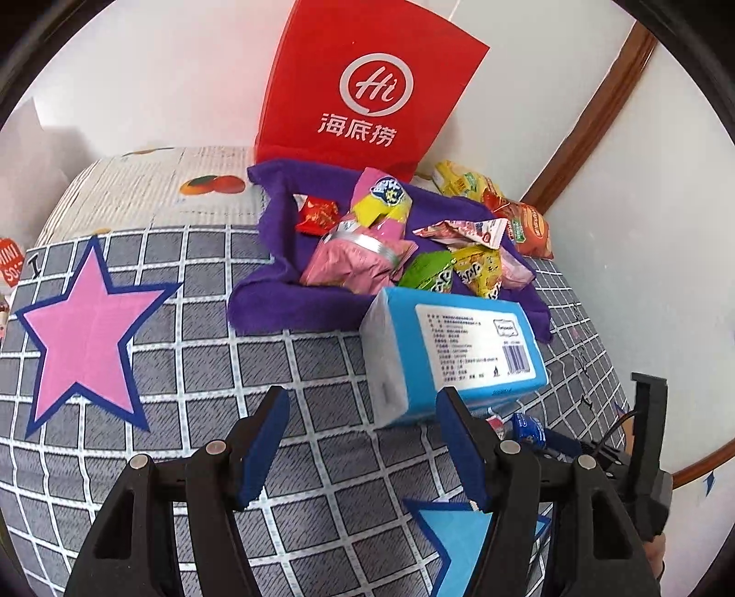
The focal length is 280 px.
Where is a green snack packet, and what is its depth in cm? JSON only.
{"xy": [430, 272], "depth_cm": 23.6}
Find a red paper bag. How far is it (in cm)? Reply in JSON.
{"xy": [368, 79], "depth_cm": 22.5}
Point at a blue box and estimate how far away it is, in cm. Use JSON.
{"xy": [425, 343], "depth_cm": 17.9}
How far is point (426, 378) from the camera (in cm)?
16.7
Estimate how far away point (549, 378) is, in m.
0.30
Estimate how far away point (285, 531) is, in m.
0.13
